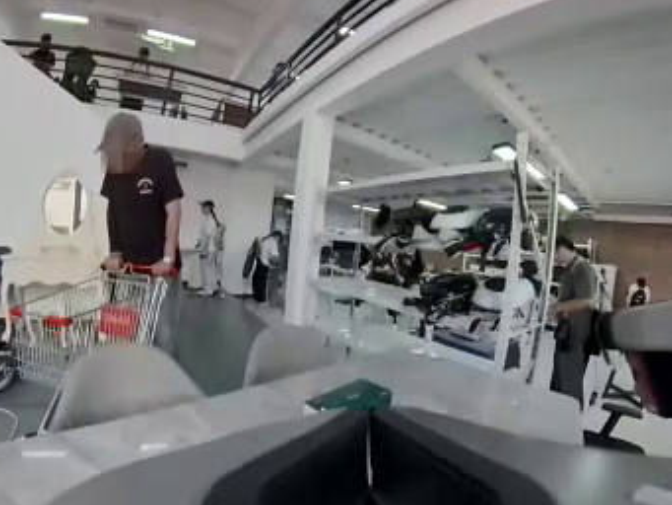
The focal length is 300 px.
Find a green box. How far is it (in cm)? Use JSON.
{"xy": [347, 397], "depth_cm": 54.2}
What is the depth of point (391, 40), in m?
1.93
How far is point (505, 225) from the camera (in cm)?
151.6
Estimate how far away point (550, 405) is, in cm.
68.2
